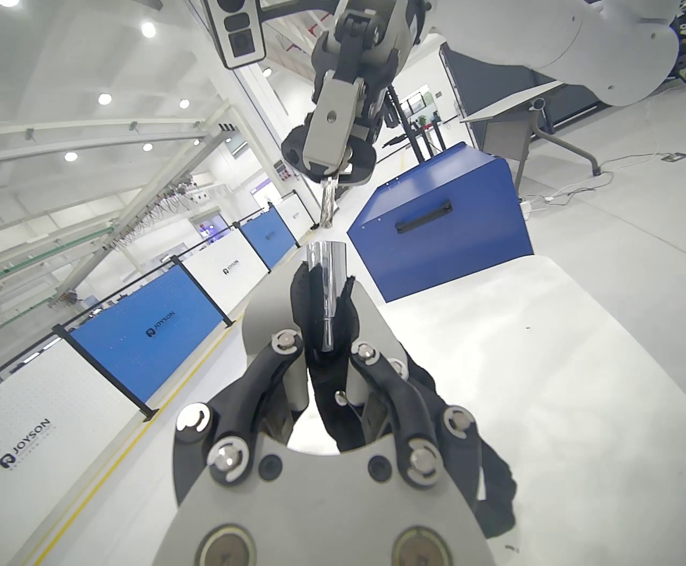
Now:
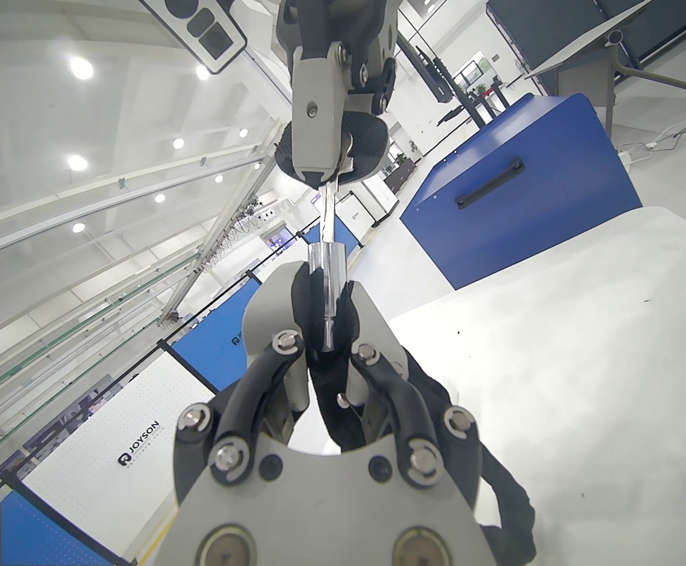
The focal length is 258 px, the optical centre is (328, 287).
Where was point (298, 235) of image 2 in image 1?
[234, 225]
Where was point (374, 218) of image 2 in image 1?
[313, 221]
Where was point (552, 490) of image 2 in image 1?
hidden
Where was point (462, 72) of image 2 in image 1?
[408, 100]
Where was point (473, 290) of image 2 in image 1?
[402, 305]
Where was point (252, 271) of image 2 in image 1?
[178, 257]
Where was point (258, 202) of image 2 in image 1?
[192, 182]
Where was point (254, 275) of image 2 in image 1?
[181, 262]
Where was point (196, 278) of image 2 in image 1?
[104, 256]
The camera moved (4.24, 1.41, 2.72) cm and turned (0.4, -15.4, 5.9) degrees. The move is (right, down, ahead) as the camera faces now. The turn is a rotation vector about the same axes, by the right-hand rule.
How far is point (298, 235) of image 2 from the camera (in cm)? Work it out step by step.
Match in image 1: (234, 225)
Lens distortion: small
Without the rotation = (234, 225) rotated by (-0.4, 15.4, -5.9) degrees = (302, 237)
Parallax in x = 302 - 298 = 4 px, too small to triangulate
Depth ≈ 460.8 cm
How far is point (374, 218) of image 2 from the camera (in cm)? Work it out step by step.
Match in image 1: (313, 221)
Lens distortion: small
Without the rotation = (313, 221) rotated by (-0.4, 15.4, -5.9) degrees = (376, 220)
Parallax in x = 376 - 374 = 2 px, too small to triangulate
Depth ≈ 654.8 cm
